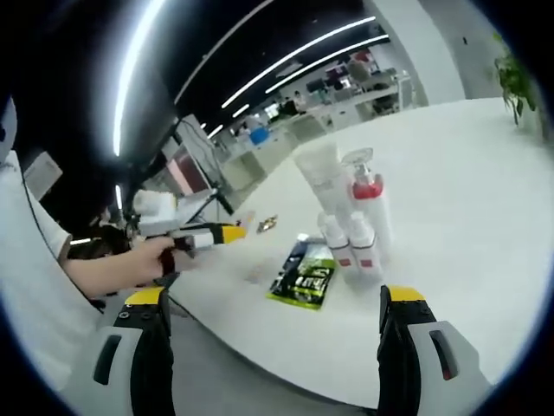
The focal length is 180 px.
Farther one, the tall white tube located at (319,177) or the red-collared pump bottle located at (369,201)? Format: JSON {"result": "tall white tube"}
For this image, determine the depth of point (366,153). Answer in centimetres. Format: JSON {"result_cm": 18.2}
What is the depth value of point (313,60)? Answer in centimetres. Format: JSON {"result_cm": 338.6}
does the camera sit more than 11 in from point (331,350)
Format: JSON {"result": false}
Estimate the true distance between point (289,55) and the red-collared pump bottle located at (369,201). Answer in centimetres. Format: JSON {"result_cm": 460.5}
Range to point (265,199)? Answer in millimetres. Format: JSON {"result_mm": 727}
